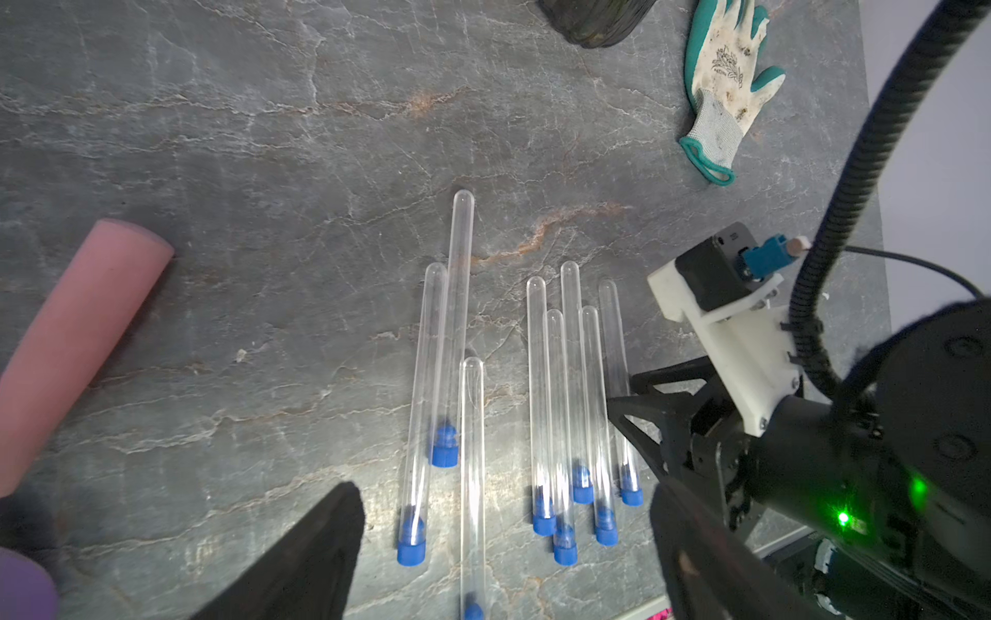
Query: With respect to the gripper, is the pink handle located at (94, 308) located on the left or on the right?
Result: I'd say left.
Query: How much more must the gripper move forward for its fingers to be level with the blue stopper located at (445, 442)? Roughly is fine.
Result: The blue stopper located at (445, 442) is 3in ahead.
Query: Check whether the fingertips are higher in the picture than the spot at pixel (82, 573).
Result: Yes.
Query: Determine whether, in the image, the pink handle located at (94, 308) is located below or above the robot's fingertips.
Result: In the image, the pink handle located at (94, 308) is above the robot's fingertips.
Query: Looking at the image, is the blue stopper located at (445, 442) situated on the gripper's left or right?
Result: The answer is left.
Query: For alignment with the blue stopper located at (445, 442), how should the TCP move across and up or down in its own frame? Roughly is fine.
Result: It's 1in left and 3in down in the gripper's frame.
